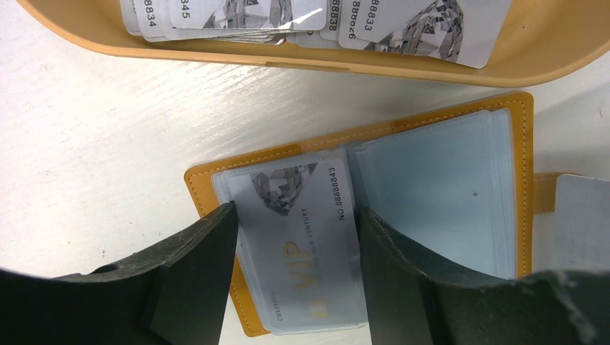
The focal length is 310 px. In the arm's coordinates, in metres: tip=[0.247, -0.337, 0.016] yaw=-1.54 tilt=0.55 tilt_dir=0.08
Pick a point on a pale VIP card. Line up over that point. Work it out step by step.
Pale VIP card: pixel (297, 244)
Going straight down, the gripper lands at: (299, 210)
Gap right in the image ≈ 0.000 m
Gap up in the image ≈ -0.016 m
Image right, in the arm's axes = (cos(yaw), sin(yaw)) = (cos(-1.54), sin(-1.54)) = (0.031, -1.000)
Image up, in the arm's axes = (-sin(yaw), cos(yaw)) = (1.000, 0.031)
Move = gap right * image right + gap up * image up = 0.000 * (0.031, -1.000) + (-0.016) * (1.000, 0.031) = (-0.016, 0.000) m
New position = tip + move = (0.247, -0.337) + (-0.016, 0.000) = (0.231, -0.337) m
Length of the move = sqrt((-0.016)^2 + 0.000^2) = 0.016 m
Lined up before the move (within 0.02 m)? 0.016 < 0.02, so yes
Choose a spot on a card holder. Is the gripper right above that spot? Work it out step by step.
Card holder: pixel (515, 102)
Going straight down, the gripper lands at: (299, 210)
Gap right in the image ≈ 0.095 m
Gap up in the image ≈ 0.050 m
Image right, in the arm's axes = (cos(yaw), sin(yaw)) = (cos(-1.54), sin(-1.54)) = (0.031, -1.000)
Image up, in the arm's axes = (-sin(yaw), cos(yaw)) = (1.000, 0.031)
Move = gap right * image right + gap up * image up = 0.095 * (0.031, -1.000) + 0.050 * (1.000, 0.031) = (0.053, -0.093) m
New position = tip + move = (0.247, -0.337) + (0.053, -0.093) = (0.300, -0.430) m
Length of the move = sqrt(0.053^2 + (-0.093)^2) = 0.107 m
Lined up (within 0.02 m)? 0.107 >= 0.02, so no
